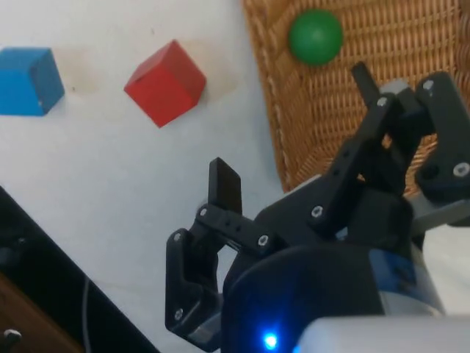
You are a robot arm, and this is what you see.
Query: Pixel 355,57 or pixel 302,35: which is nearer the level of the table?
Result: Pixel 355,57
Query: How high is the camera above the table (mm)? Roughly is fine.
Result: 395 mm
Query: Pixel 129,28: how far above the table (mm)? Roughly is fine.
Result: 0 mm
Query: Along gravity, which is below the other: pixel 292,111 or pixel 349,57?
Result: Pixel 349,57
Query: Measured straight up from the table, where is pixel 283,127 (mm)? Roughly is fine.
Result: 60 mm
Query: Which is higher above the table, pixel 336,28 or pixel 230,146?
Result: Pixel 336,28
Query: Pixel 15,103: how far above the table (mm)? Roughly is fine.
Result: 51 mm
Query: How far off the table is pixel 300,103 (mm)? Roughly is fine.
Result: 27 mm
